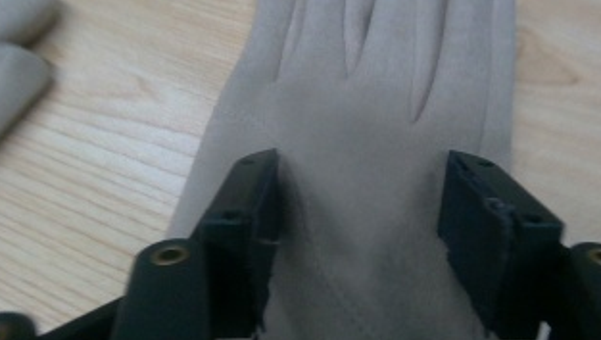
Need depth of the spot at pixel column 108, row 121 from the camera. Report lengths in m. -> 0.130 m.
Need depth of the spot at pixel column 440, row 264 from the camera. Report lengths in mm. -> 89 mm.
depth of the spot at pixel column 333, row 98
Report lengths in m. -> 0.106 m.
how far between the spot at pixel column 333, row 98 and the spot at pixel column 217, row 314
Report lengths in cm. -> 5.8 cm.
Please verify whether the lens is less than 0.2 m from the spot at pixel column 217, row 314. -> Yes.
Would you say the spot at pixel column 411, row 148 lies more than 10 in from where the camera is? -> No.
